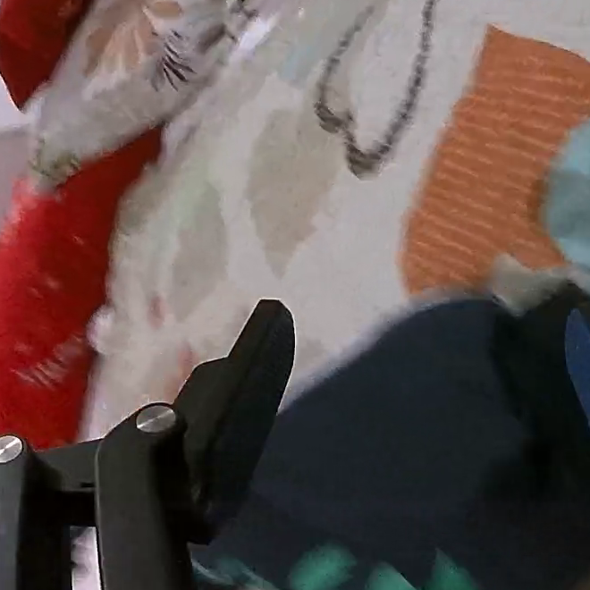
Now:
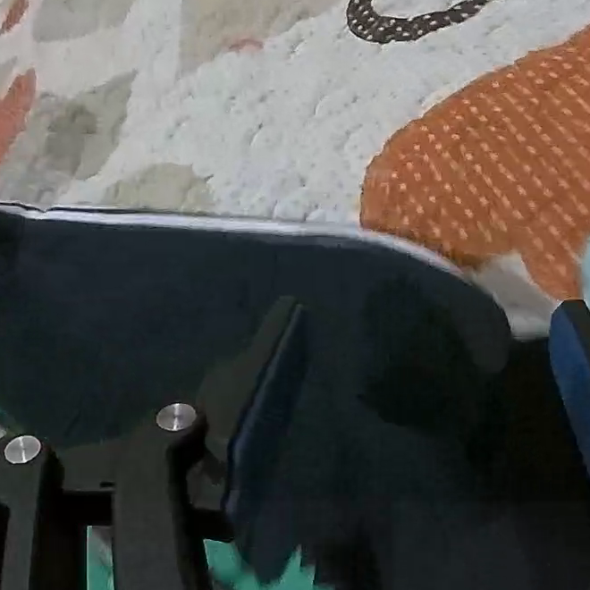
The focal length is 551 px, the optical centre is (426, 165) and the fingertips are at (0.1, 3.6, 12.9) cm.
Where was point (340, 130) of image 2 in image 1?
[380, 252]
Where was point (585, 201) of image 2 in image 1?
[528, 184]
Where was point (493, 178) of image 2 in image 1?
[469, 213]
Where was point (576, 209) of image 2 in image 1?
[525, 195]
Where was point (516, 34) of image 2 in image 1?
[442, 101]
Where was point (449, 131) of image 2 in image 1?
[432, 201]
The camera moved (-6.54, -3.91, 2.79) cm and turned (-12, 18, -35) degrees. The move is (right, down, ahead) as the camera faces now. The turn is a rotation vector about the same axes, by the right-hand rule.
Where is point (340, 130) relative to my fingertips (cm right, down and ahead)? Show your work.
In image 1: (380, 252)
Lens distortion: small
Without the rotation = (380, 252) rotated by (12, -18, 35) degrees = (195, 44)
Disparity in x = 195 - 340 = -145 px
Pixels from centre = 195 - 426 = -231 px
Depth = (focal length * move right - pixels from centre * move ahead) / disparity = (551 * (-6.54) - (-231) * 2.79) / (-145) = (-3603.54 - (-644.49)) / (-145) = -2959.05 / (-145) = 20.4 cm
Right of the camera = (x - centre x) * depth / focal length = (340 - 426) * 20.4 / 551 = -3.2 cm
Down from the camera = (y - centre y) * depth / focal length = (130 - 165) * 20.4 / 551 = -1.3 cm
From the fingertips = (right, down, depth) - fingertips = (-3.2, -1.3, 20.4) - (0.1, 3.6, 12.9) = (-3.3, -4.9, 7.5) cm
Would the fingertips close on that exact spot? no
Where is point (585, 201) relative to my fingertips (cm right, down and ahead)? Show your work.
In image 1: (528, 184)
Lens distortion: small
Without the rotation = (528, 184) rotated by (12, -18, 35) degrees = (369, 78)
Disparity in x = 369 - 585 = -216 px
Pixels from centre = 369 - 426 = -57 px
Depth = (focal length * move right - pixels from centre * move ahead) / disparity = (551 * (-6.54) - (-57) * 2.79) / (-216) = (-3603.54 - (-159.03)) / (-216) = -3444.51 / (-216) = 15.9 cm
Right of the camera = (x - centre x) * depth / focal length = (585 - 426) * 15.9 / 551 = 4.6 cm
Down from the camera = (y - centre y) * depth / focal length = (201 - 165) * 15.9 / 551 = 1.0 cm
From the fingertips = (right, down, depth) - fingertips = (4.6, 1.0, 15.9) - (0.1, 3.6, 12.9) = (4.5, -2.6, 3.0) cm
Would the fingertips close on that exact spot? no
